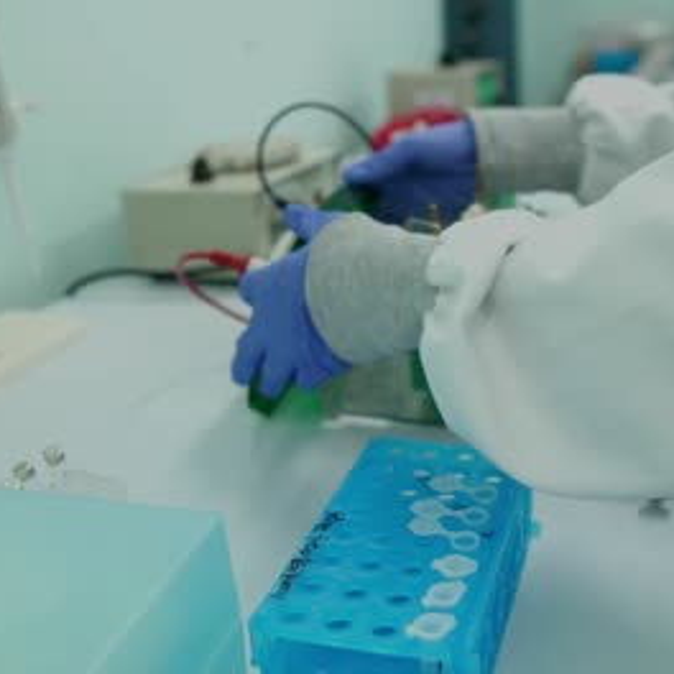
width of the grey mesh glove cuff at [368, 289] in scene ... 9 centimeters
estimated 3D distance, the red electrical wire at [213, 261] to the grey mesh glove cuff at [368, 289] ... 36 centimeters
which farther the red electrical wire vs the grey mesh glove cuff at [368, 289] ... The red electrical wire
